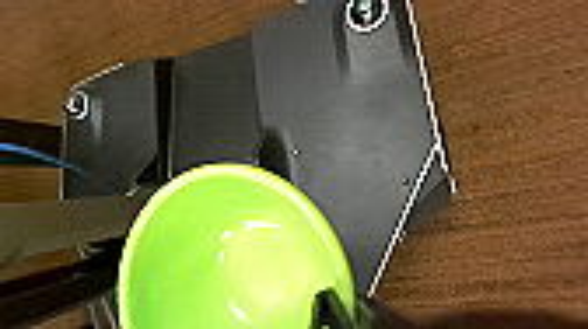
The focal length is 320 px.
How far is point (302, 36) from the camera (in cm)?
45.3
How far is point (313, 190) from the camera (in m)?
0.42
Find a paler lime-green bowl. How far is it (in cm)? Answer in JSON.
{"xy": [232, 253], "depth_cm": 17.5}
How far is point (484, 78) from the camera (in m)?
0.61
